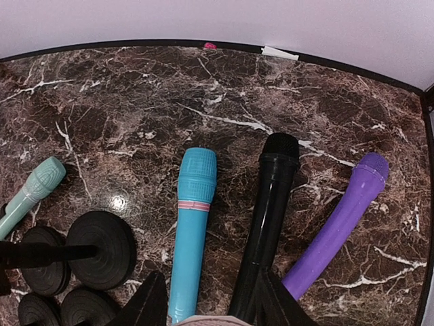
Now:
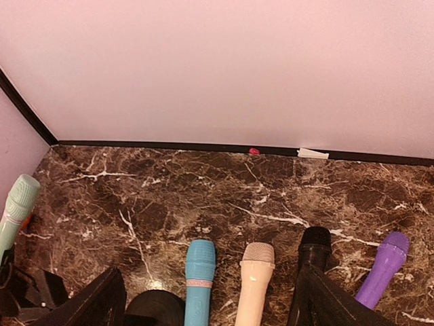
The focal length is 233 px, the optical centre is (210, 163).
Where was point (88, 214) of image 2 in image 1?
[25, 132]
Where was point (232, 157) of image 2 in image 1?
[183, 52]
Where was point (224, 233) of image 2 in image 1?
[171, 139]
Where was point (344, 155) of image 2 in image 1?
[317, 60]
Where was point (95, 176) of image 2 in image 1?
[32, 89]
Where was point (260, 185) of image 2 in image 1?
[215, 82]
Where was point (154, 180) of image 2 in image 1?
[93, 82]
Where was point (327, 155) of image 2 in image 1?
[296, 56]
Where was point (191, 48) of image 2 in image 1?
out of view
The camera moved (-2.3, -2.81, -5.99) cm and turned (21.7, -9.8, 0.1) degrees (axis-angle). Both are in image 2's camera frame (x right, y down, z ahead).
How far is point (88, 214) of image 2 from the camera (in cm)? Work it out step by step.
In image 1: (25, 132)
Lens distortion: too large to triangulate
Depth by eye ≈ 46.2 cm
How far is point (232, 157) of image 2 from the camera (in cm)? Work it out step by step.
In image 1: (183, 52)
Lens distortion: too large to triangulate
Depth by eye ≈ 46.1 cm
